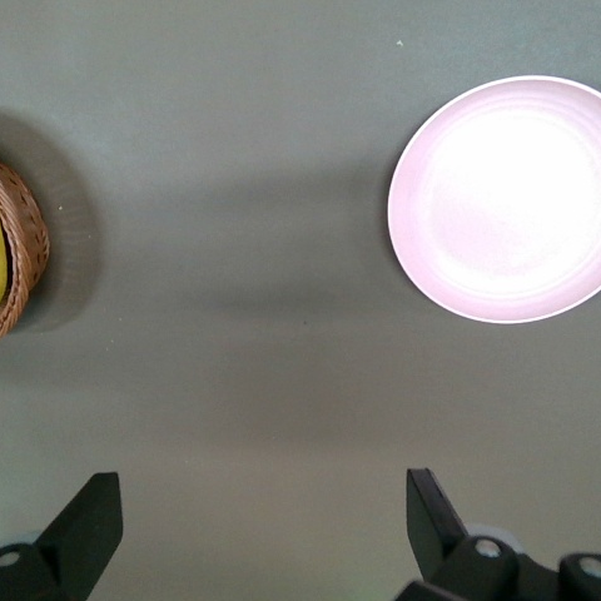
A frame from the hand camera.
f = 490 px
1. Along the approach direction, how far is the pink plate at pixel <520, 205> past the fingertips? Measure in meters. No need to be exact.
Roughly 0.25 m
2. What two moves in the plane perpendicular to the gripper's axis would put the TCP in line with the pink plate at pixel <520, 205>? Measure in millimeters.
Right: 199 mm; up: 112 mm
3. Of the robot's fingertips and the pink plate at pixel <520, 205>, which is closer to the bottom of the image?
The robot's fingertips
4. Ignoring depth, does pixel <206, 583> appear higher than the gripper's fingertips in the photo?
No
